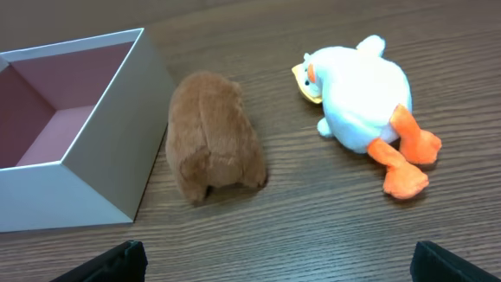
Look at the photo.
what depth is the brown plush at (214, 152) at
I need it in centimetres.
21.3 cm

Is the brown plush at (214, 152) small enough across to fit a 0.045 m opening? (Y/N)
N

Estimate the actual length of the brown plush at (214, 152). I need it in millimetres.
98 mm

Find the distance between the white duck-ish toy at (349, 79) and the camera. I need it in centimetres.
23.3 cm

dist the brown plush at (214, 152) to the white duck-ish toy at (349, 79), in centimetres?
12.5 cm

